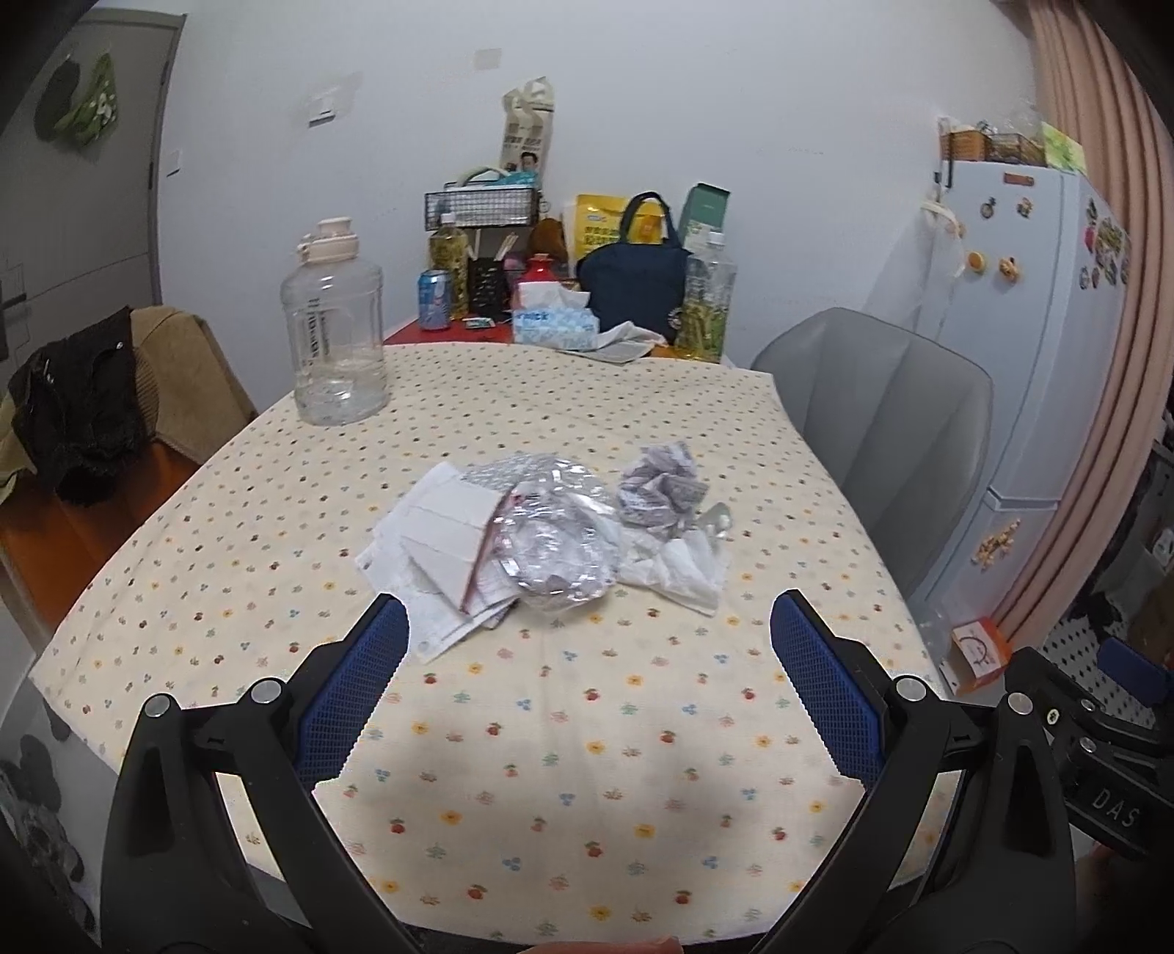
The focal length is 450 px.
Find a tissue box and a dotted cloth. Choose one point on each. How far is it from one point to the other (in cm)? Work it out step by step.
Tissue box: at (572, 329), depth ≈ 70.0 cm
Dotted cloth: at (621, 770), depth ≈ 18.2 cm
Gap across the image ≈ 37.1 cm
Depth gap = 70.0 - 18.2 = 51.8 cm
Straight-line distance = sqrt(gap across the image^2 + depth gap^2) = sqrt(37.1^2 + 51.8^2) = 63.7 cm
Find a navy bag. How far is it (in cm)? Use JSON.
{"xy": [633, 282], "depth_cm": 77.1}
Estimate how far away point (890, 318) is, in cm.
105.1
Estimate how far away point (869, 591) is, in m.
0.296
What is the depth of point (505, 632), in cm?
25.2
